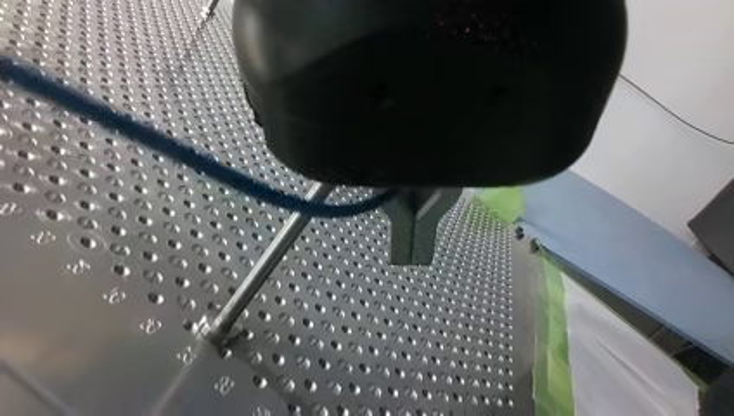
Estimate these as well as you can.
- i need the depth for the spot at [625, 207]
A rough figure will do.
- 126 centimetres
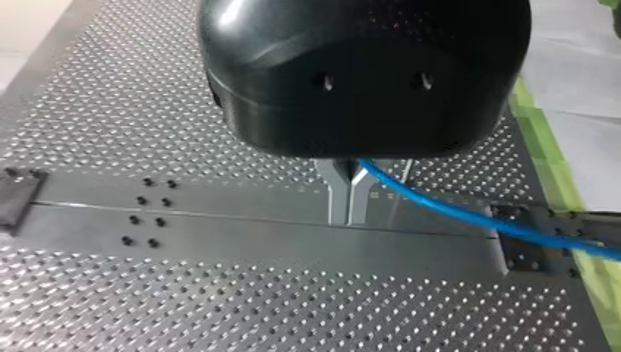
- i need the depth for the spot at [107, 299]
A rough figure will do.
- 47 centimetres
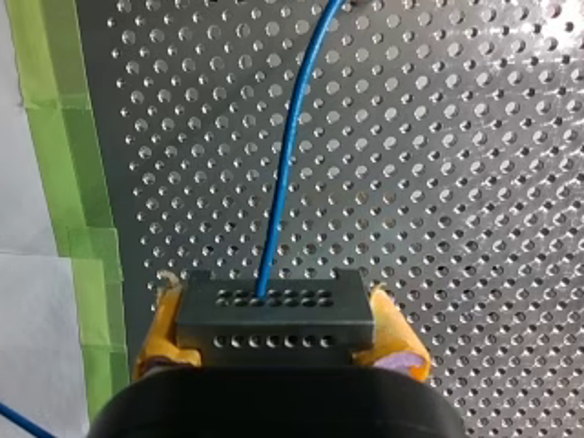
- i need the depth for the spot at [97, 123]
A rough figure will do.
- 40 centimetres
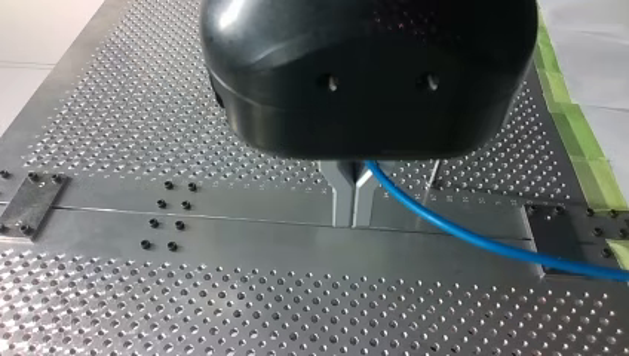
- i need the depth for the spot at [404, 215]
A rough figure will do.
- 55 centimetres
